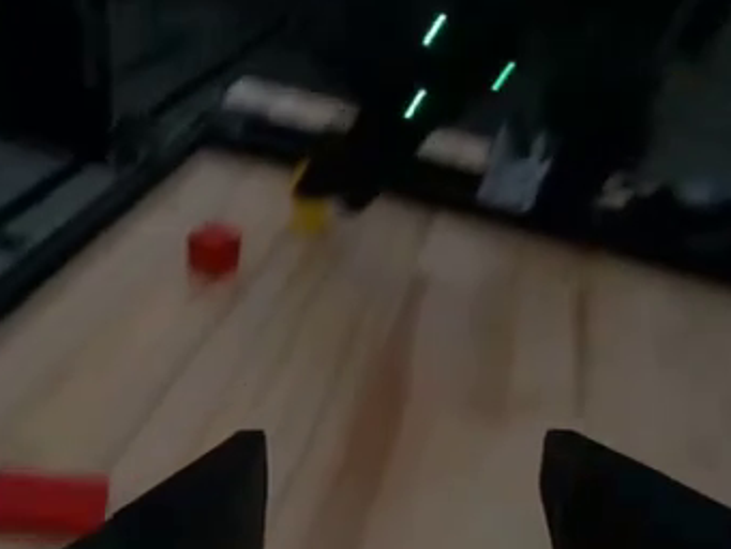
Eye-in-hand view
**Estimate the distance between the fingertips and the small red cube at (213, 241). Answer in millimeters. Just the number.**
443

